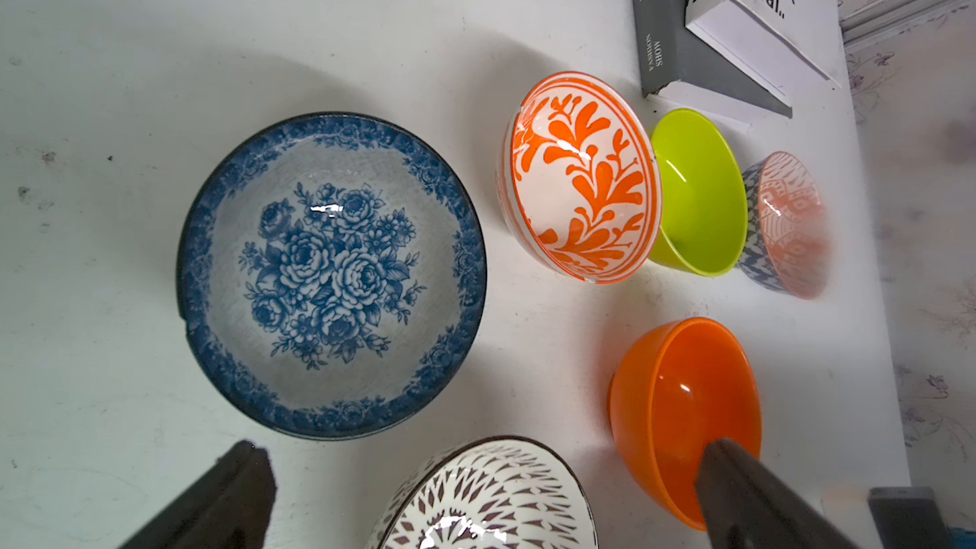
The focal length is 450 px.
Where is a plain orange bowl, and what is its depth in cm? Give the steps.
Position in the image: (685, 392)
Opposite edges: (637, 481), (738, 341)
Size in the image = √((738 − 637)² + (481 − 341)²) = 173 px
Physical size ≈ 11.0 cm
Depth = focal length × physical size / size in the image = 450 × 11.0 / 173 = 28.6 cm
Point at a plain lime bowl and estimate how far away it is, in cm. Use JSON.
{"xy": [703, 187], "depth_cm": 35.8}
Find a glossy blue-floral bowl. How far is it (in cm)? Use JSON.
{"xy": [334, 259], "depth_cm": 21.8}
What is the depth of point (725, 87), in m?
0.386
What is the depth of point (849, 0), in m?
0.699
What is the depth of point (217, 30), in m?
0.218
